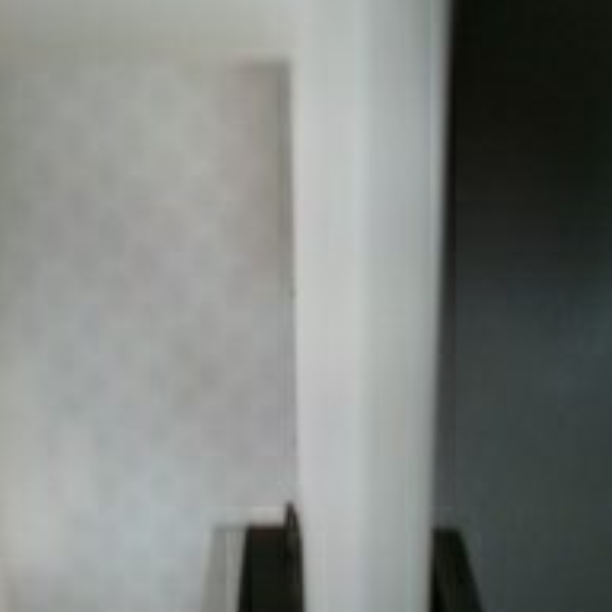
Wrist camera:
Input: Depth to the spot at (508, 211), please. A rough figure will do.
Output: Approx. 10 centimetres
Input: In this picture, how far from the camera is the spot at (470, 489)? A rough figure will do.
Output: Approx. 12 centimetres
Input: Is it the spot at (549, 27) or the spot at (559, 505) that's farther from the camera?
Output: The spot at (559, 505)
